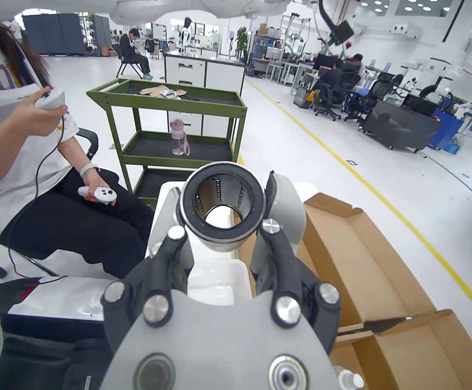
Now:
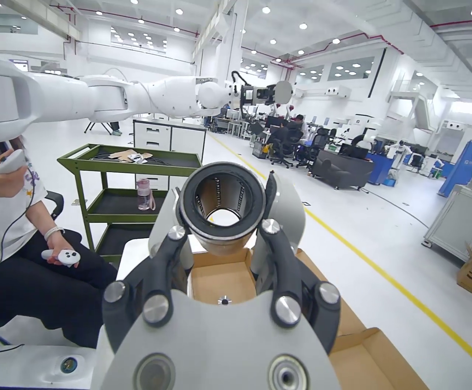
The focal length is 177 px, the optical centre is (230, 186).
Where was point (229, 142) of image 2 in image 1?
[266, 88]
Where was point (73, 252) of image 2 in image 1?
[110, 190]
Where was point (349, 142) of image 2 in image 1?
[417, 93]
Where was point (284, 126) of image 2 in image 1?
[337, 67]
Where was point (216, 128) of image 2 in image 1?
[253, 71]
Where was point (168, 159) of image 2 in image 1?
[203, 97]
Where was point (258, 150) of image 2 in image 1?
[301, 97]
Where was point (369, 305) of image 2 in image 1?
hidden
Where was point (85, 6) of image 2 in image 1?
out of view
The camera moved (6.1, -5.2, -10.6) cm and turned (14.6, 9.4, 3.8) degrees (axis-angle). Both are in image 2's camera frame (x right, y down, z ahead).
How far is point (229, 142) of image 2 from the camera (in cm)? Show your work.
In image 1: (266, 88)
Lens distortion: small
Corrected for the turn = (266, 88) rotated by (-14.6, -9.4, -3.8) degrees = (230, 141)
Disparity in x = 230 − 229 = 1 px, too small to triangulate
Estimated depth ≈ 544.4 cm
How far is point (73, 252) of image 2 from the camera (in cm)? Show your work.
In image 1: (110, 190)
Lens distortion: too large to triangulate
Estimated depth ≈ 60.0 cm
